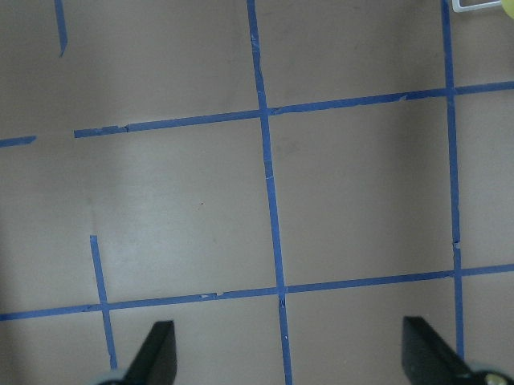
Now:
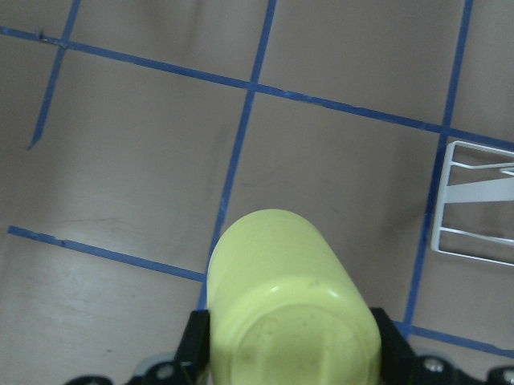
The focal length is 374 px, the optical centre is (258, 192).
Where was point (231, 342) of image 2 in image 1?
out of view
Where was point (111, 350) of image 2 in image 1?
[204, 203]
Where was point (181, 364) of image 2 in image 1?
on the gripper
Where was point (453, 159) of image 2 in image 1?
out of view
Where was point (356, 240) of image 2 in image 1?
[385, 28]
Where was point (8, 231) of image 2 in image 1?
[75, 136]
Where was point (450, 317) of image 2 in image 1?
[488, 68]
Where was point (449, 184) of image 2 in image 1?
out of view
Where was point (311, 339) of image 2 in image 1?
out of view
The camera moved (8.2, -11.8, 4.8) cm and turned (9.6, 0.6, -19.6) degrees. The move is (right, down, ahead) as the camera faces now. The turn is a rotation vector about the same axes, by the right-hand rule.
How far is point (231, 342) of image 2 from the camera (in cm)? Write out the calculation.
In image 1: out of view, so can't triangulate
Depth by eye ≈ 12.3 cm
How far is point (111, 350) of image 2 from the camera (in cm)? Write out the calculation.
In image 1: (204, 203)
Lens distortion: small
Corrected for the turn = (204, 203) rotated by (-9.6, -0.6, 19.6) degrees = (188, 245)
Shift in y = 245 - 350 = -105 px
Pixels from centre = 245 - 192 = 53 px
Depth = (focal length × move down - pixels from centre × move ahead) / shift = (374 × (-11.8) - 53 × 4.8) / (-105) = (-4413.2 - 254.4) / (-105) = -4667.6 / (-105) = 44.5 cm
